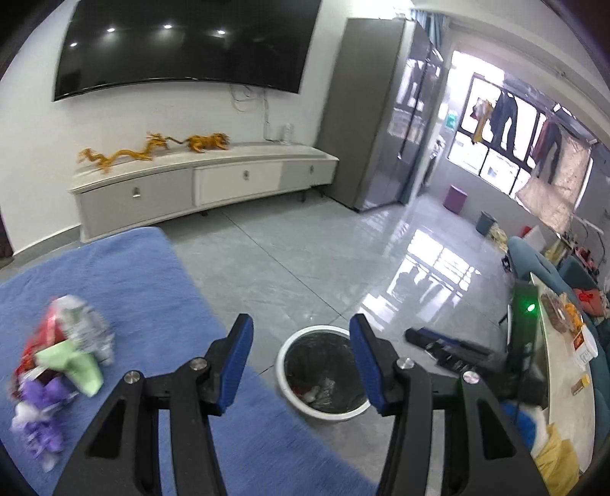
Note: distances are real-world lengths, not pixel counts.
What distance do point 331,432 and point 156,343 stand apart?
614mm

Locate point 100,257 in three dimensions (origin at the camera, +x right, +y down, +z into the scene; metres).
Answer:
(-0.364, 0.000, 0.307)

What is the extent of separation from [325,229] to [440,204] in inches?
104.01

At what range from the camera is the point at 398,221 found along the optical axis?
2036mm

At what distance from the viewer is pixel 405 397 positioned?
0.209 feet

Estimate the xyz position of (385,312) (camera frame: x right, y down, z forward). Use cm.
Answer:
(40.9, 26.9, 106.8)

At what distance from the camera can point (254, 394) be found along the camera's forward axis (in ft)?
0.74

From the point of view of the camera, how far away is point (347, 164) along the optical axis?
1.79m

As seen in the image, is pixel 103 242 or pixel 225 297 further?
pixel 225 297

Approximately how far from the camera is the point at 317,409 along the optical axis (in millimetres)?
557

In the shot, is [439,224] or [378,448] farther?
[439,224]

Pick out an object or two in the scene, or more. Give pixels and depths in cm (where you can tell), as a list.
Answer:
- long pale low cabinet (206, 183): 113.6 cm
- bright windows (507, 126)
- large black wall screen (183, 46)

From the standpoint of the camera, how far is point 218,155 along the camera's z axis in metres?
1.14

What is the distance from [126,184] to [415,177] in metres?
2.60

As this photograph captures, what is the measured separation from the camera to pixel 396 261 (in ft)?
4.80

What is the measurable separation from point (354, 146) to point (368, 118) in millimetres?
265

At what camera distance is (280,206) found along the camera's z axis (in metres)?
1.68
